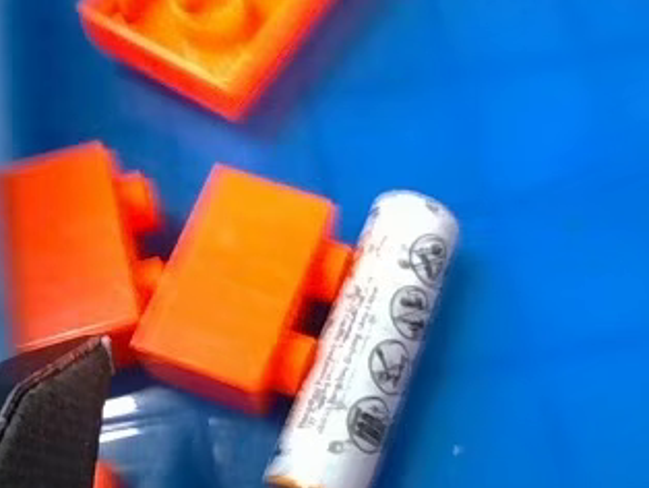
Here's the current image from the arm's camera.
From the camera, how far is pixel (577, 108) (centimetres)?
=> 14.9
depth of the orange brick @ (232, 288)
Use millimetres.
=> 116
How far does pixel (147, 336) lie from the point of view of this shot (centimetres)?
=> 11.1
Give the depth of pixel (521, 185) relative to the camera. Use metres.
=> 0.141
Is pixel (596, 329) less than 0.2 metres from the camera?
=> yes
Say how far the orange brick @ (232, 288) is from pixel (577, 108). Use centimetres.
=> 7.3
